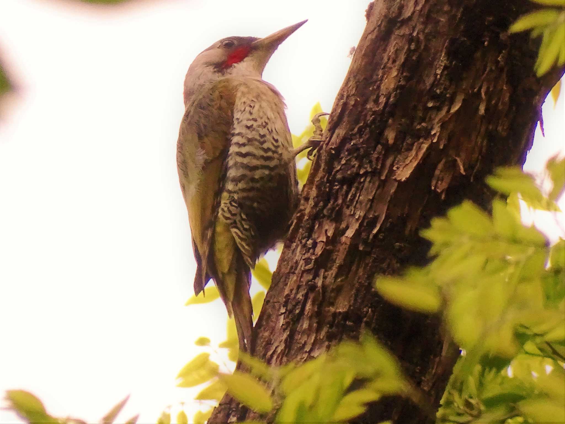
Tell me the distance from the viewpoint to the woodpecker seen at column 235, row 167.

~0.611 metres.

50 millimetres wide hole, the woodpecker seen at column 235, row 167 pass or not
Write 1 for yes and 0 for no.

0

